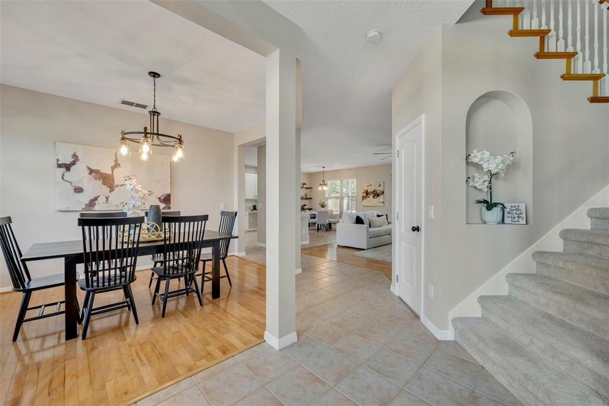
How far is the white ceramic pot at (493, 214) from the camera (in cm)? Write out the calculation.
Endpoints: (480, 214), (503, 214)
True span ~ 20.4 cm
Span in the image = 503 - 480 = 23 px
Focal length ~ 250 px
Depth = focal length * true span / span in the image = 250 * 20.4 / 23 = 221.7 cm
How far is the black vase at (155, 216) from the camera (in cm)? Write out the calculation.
Endpoints: (157, 204), (157, 228)
True span ~ 29.9 cm
Span in the image = 228 - 204 = 24 px
Depth = focal length * true span / span in the image = 250 * 29.9 / 24 = 311.5 cm
